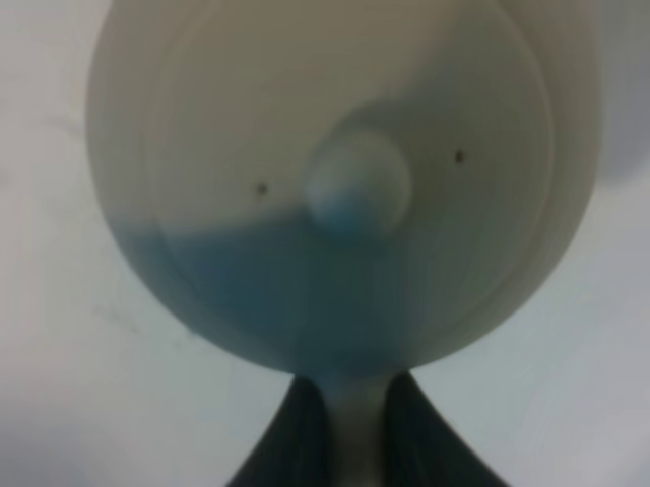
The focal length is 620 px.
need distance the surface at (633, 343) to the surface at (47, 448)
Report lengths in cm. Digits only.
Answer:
21.2
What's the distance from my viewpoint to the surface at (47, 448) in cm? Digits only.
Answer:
23.2
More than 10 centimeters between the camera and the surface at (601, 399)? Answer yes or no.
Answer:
yes
